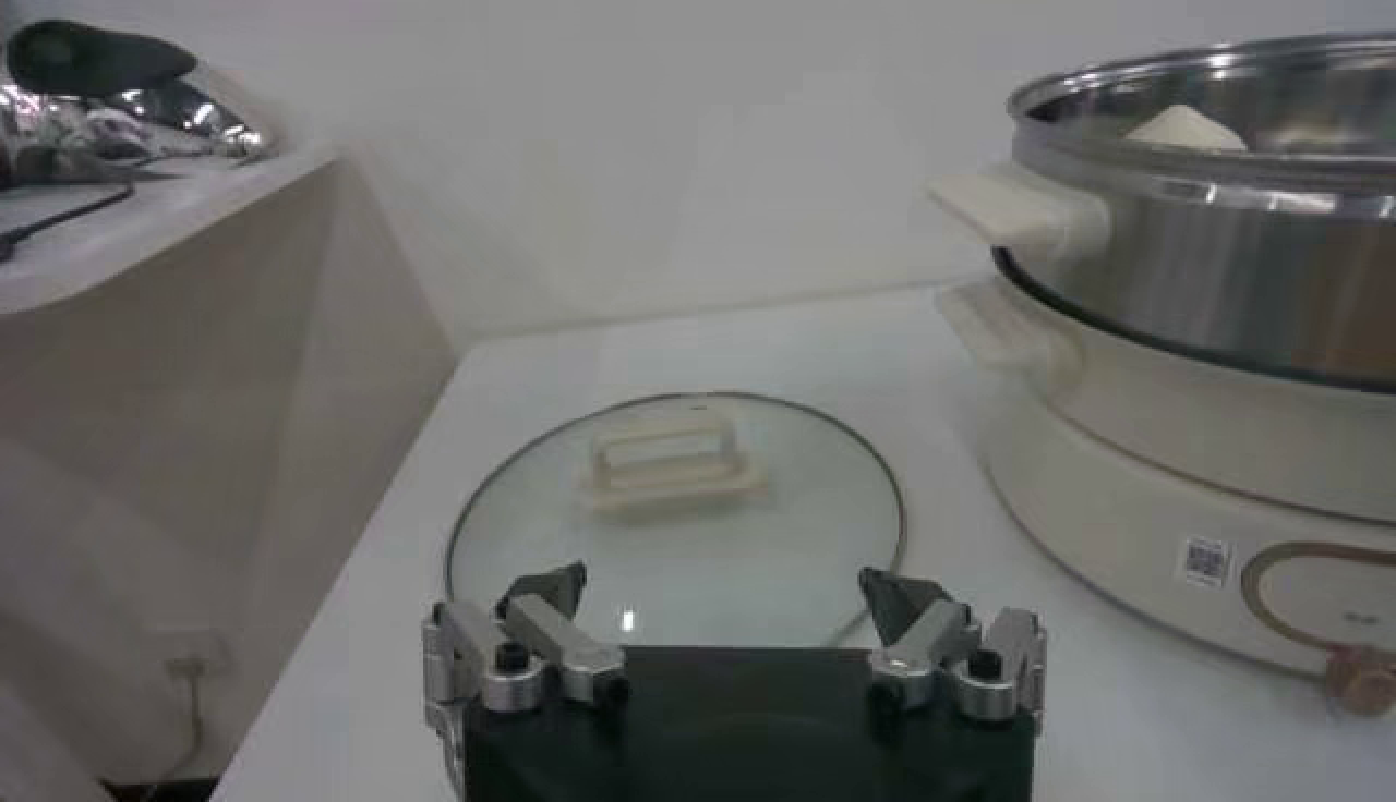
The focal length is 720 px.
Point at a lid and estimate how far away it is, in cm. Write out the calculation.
Position in the image: (720, 500)
Edge pixels: (461, 518), (904, 518)
Span in pixels = 904 - 461 = 443 px
Actual span: about 27.9 cm
Depth = focal length * actual span / span in pixels = 720 * 27.9 / 443 = 45.3 cm
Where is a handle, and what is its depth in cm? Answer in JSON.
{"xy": [1030, 216], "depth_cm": 28.0}
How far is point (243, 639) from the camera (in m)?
0.932
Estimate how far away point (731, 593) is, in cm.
39.1
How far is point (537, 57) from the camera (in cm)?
59.1
